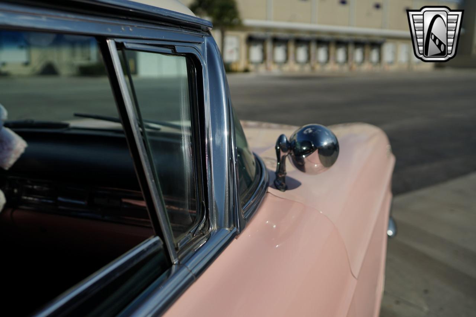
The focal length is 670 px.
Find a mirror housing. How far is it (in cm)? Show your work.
Pixel: (306, 152)
Edge pixels: (276, 169), (335, 135)
Apparent size = √((335 - 276)² + (169 - 135)²) = 68 px
Actual size ≈ 15.3 cm
Depth = focal length × actual size / apparent size = 670 × 15.3 / 68 = 150.8 cm
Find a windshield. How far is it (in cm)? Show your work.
Pixel: (244, 164)
Edge pixels: (234, 111), (249, 198)
Apparent size = √((249 - 234)² + (198 - 111)²) = 88 px
Actual size ≈ 19.9 cm
Depth = focal length × actual size / apparent size = 670 × 19.9 / 88 = 151.5 cm
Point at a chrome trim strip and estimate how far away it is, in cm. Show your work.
Pixel: (144, 155)
Edge pixels: (110, 39), (174, 262)
Apparent size = √((174 - 110)² + (262 - 39)²) = 232 px
Actual size ≈ 39.9 cm
Depth = focal length × actual size / apparent size = 670 × 39.9 / 232 = 115.2 cm
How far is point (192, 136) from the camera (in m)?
1.319
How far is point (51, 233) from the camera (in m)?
1.644
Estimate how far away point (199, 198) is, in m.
1.319
